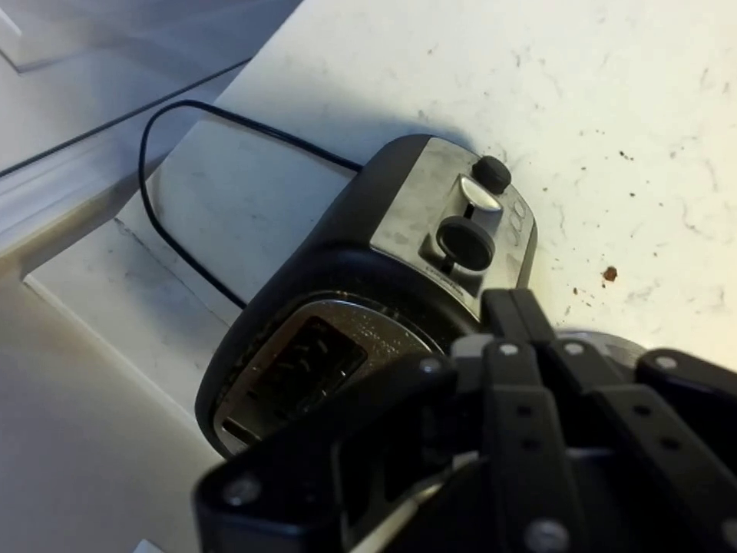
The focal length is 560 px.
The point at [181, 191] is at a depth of 0.546 m.
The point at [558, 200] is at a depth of 0.430 m.
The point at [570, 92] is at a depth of 0.386 m.
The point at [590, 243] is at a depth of 0.440 m.
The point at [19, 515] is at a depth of 0.422 m.
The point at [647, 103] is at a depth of 0.373 m.
